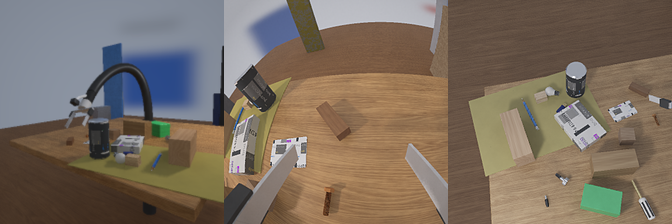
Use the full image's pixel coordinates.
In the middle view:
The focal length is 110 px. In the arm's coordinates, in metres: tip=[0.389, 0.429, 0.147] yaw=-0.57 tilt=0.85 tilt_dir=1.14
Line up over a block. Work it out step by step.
Block: at (333, 120)
Where the gripper would land if lowered vertically: (358, 163)
Error right in the picture ≈ -0.032 m
Error up in the picture ≈ 0.060 m
Picture right, in the arm's axes = (cos(yaw), sin(yaw)) = (cos(-0.57), sin(-0.57)) = (0.842, -0.540)
Picture up, in the arm's axes = (-sin(yaw), cos(yaw)) = (0.540, 0.842)
Move = error right × picture right + error up × picture up = -0.032 × (0.842, -0.540) + 0.060 × (0.540, 0.842) = (0.005, 0.068) m
Goal = tip + move = (0.389, 0.429) + (0.005, 0.068) = (0.394, 0.497) m
Length of the move = √(0.005² + 0.068²) = 0.068 m
Lined up before moving (within 0.02 m)? 0.068 ≥ 0.02, so no
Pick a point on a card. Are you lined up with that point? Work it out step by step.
Card: at (284, 144)
Where the gripper would land if lowered vertically: (358, 163)
Error right in the picture ≈ -0.137 m
Error up in the picture ≈ 0.028 m
Picture right, in the arm's axes = (cos(yaw), sin(yaw)) = (cos(-0.57), sin(-0.57)) = (0.842, -0.540)
Picture up, in the arm's axes = (-sin(yaw), cos(yaw)) = (0.540, 0.842)
Move = error right × picture right + error up × picture up = -0.137 × (0.842, -0.540) + 0.028 × (0.540, 0.842) = (-0.100, 0.098) m
Goal = tip + move = (0.389, 0.429) + (-0.100, 0.098) = (0.289, 0.527) m
Length of the move = √((-0.100)² + 0.098²) = 0.140 m
Lined up (within 0.02 m)? 0.140 ≥ 0.02, so no
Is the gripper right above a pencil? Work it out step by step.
Pencil: at (237, 120)
Where the gripper would land if lowered vertically: (358, 163)
Error right in the picture ≈ -0.420 m
Error up in the picture ≈ 0.095 m
Picture right, in the arm's axes = (cos(yaw), sin(yaw)) = (cos(-0.57), sin(-0.57)) = (0.842, -0.540)
Picture up, in the arm's axes = (-sin(yaw), cos(yaw)) = (0.540, 0.842)
Move = error right × picture right + error up × picture up = -0.420 × (0.842, -0.540) + 0.095 × (0.540, 0.842) = (-0.302, 0.307) m
Goal = tip + move = (0.389, 0.429) + (-0.302, 0.307) = (0.087, 0.736) m
Length of the move = √((-0.302)² + 0.307²) = 0.431 m
Lined up (within 0.02 m)? 0.431 ≥ 0.02, so no
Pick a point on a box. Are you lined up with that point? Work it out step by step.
Box: at (244, 147)
Where the gripper would land if lowered vertically: (358, 163)
Error right in the picture ≈ -0.245 m
Error up in the picture ≈ 0.004 m
Picture right, in the arm's axes = (cos(yaw), sin(yaw)) = (cos(-0.57), sin(-0.57)) = (0.842, -0.540)
Picture up, in the arm's axes = (-sin(yaw), cos(yaw)) = (0.540, 0.842)
Move = error right × picture right + error up × picture up = -0.245 × (0.842, -0.540) + 0.004 × (0.540, 0.842) = (-0.204, 0.136) m
Goal = tip + move = (0.389, 0.429) + (-0.204, 0.136) = (0.185, 0.565) m
Length of the move = √((-0.204)² + 0.136²) = 0.245 m
Lined up (within 0.02 m)? 0.245 ≥ 0.02, so no
